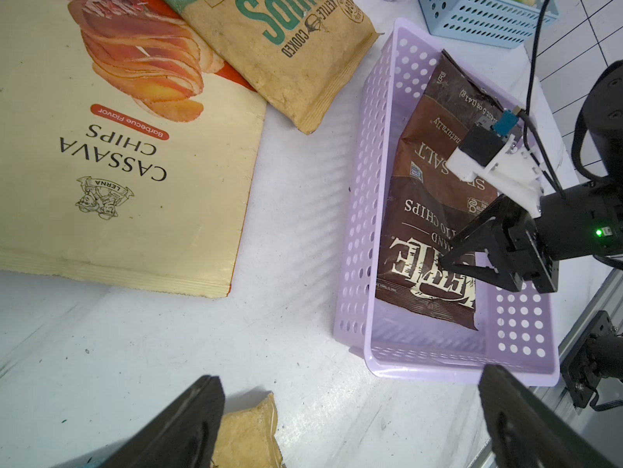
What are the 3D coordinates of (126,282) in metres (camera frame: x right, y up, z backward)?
(-0.139, -0.034, -0.213)

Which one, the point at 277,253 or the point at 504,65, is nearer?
the point at 277,253

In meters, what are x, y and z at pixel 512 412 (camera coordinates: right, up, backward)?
(0.058, -0.048, -0.070)

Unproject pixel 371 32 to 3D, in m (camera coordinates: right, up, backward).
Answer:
(0.078, 0.243, -0.333)

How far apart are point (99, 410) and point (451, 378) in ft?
0.879

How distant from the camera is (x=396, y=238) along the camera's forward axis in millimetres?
271

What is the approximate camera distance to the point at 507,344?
30.9 centimetres

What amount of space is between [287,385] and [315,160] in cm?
21.4

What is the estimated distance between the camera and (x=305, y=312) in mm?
260

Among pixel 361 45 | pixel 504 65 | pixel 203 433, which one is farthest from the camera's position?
pixel 504 65

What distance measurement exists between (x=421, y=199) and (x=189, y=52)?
0.268m

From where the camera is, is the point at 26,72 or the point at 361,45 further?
the point at 361,45

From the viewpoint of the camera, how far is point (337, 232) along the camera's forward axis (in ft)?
0.941

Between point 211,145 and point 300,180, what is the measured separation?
0.291ft

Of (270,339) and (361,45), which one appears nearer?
(270,339)

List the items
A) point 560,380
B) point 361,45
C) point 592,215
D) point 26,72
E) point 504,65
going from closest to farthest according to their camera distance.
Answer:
1. point 592,215
2. point 26,72
3. point 361,45
4. point 560,380
5. point 504,65

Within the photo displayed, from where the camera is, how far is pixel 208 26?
246 mm

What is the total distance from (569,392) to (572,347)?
0.070 meters

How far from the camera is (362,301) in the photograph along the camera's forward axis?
20.8 centimetres

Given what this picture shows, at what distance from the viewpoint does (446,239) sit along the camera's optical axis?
0.964ft

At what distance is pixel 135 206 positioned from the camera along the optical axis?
0.224 metres

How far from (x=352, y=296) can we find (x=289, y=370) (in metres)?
0.088

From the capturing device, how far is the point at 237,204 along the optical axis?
0.253m
